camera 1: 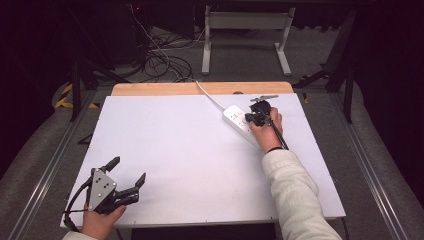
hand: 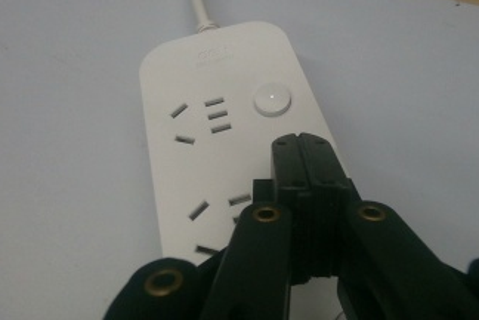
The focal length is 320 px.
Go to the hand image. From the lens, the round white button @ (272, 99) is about twelve centimetres away.
